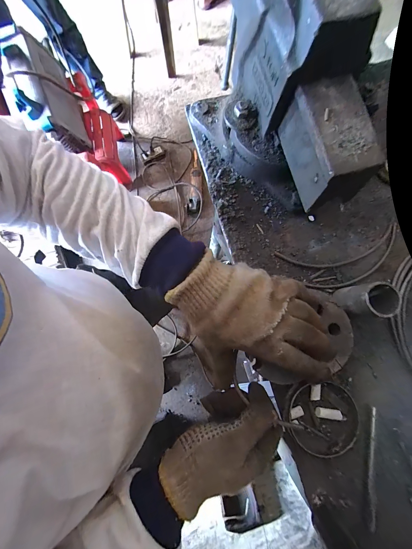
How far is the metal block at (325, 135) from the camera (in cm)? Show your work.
Edges: (309, 84), (349, 198)
Real span ≈ 13.8 cm
Span in pixels = √((349 − 309)² + (198 − 84)²) = 121 px
Focal length ≈ 250 px
Distance = focal length × real span / span in pixels = 250 × 13.8 / 121 = 28.5 cm
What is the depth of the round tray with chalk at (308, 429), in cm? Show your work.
Edges: (282, 420), (359, 420)
Real span ≈ 10.1 cm
Span in pixels = 359 − 282 = 77 px
Distance = focal length × real span / span in pixels = 250 × 10.1 / 77 = 32.8 cm
